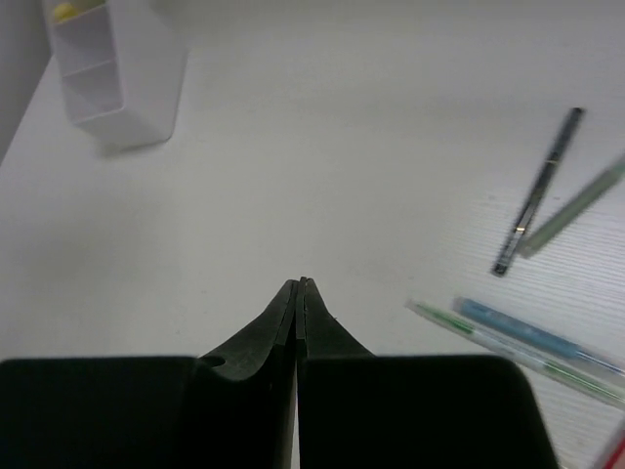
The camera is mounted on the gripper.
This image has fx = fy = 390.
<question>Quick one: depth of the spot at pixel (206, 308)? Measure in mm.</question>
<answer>The camera is 382 mm from the spot at pixel (206, 308).</answer>
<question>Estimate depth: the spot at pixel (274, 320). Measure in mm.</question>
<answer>About 99 mm from the camera.</answer>
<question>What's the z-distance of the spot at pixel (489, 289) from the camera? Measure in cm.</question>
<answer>Depth: 28.6 cm.</answer>
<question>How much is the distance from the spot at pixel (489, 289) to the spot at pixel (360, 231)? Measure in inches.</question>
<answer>My estimate is 4.5 in.</answer>
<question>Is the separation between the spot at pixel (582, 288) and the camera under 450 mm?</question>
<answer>yes</answer>
